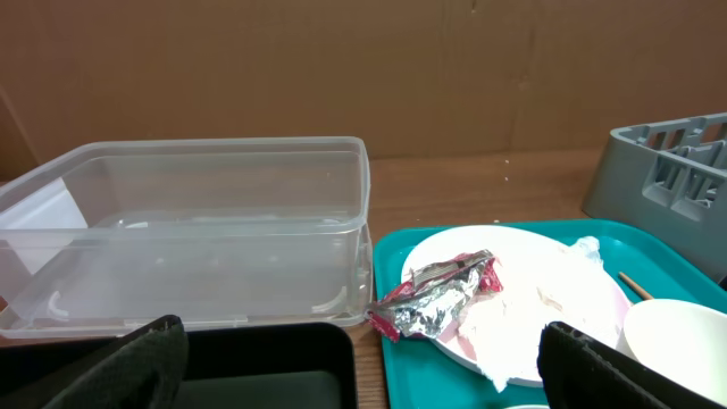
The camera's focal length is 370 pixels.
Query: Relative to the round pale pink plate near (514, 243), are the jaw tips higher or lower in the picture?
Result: The jaw tips are lower in the picture.
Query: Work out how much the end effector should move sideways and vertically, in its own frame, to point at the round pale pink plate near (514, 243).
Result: Move the gripper 15 cm to the right and 13 cm down.
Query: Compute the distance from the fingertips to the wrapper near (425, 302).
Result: Approximately 19 cm.
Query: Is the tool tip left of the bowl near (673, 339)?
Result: yes
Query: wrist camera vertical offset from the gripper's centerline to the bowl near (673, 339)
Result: 8 cm down.
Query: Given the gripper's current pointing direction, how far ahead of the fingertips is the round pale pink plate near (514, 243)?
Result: 25 cm ahead.
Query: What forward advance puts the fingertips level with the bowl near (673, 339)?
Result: Approximately 7 cm.
